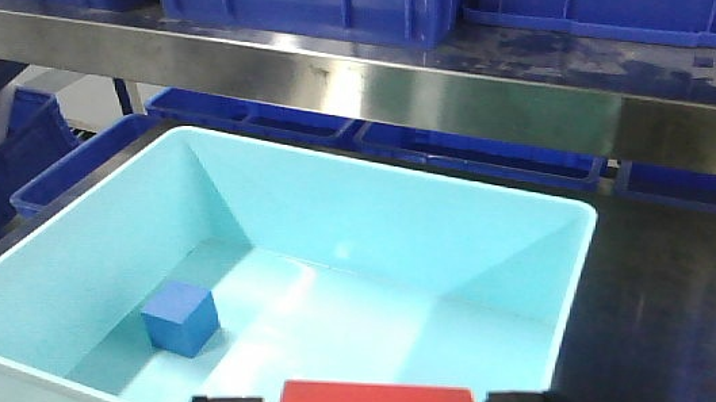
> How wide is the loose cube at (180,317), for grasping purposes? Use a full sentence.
To grasp the loose cube at (180,317), the gripper must open about 5.2 cm.
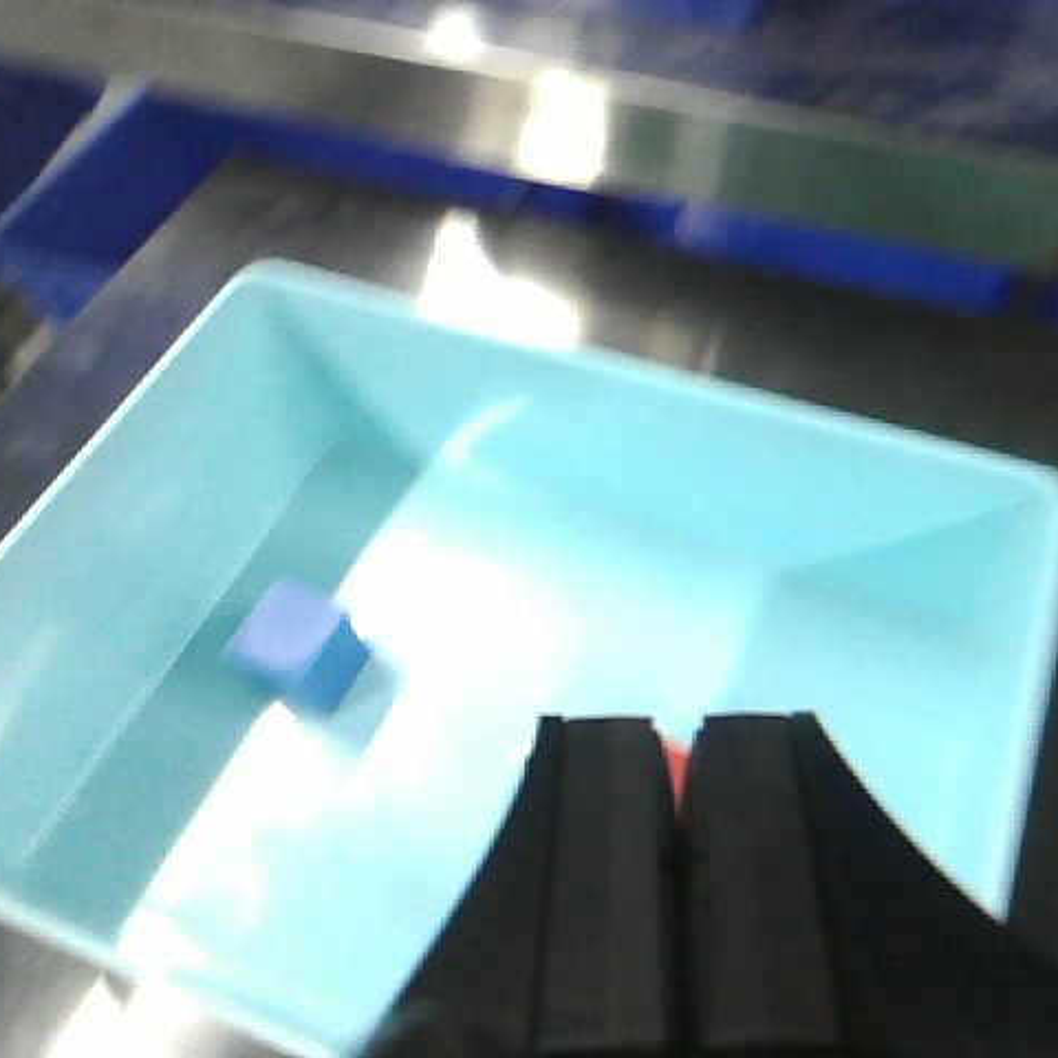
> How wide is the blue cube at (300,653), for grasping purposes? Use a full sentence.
To grasp the blue cube at (300,653), the gripper must open about 4.6 cm.
